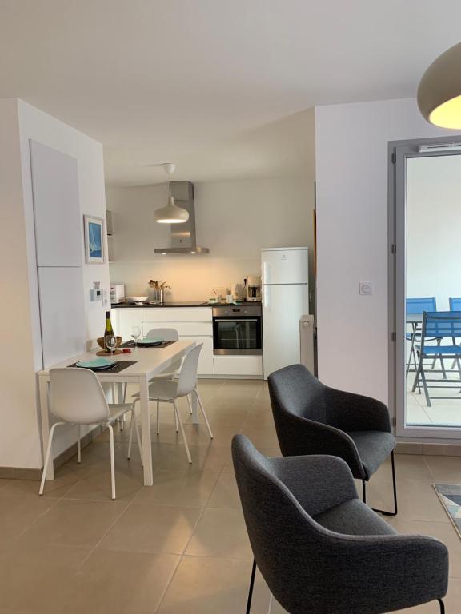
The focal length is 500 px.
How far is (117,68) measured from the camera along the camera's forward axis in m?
2.83

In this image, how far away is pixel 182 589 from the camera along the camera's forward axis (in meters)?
2.21

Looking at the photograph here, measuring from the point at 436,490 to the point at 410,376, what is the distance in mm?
880

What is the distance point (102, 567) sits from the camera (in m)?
2.40

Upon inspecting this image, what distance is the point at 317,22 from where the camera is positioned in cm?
237

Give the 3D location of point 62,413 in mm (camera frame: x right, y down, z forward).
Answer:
(-1090, 694, 3232)

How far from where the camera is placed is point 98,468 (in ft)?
11.8

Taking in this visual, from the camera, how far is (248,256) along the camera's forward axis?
22.1ft

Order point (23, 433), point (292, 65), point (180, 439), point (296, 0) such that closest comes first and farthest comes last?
point (296, 0) → point (292, 65) → point (23, 433) → point (180, 439)

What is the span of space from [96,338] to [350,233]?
2317mm

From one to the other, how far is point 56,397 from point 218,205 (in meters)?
4.13

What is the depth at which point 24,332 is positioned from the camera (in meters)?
3.38

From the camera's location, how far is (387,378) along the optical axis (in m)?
3.69

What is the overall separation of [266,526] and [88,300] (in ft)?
10.1

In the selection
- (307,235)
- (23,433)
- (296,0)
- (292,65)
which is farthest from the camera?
(307,235)

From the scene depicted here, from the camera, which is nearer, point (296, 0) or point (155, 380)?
point (296, 0)

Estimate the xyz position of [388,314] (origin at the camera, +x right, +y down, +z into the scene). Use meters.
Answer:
(1.16, 0.06, 3.64)

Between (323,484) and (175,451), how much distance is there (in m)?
2.14

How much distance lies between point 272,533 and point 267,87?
270 centimetres

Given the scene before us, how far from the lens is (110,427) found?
10.5 feet

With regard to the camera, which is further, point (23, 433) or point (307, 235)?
point (307, 235)

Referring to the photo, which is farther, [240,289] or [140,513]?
[240,289]

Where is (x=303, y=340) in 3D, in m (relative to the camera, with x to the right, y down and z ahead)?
(0.68, 0.31, 4.63)
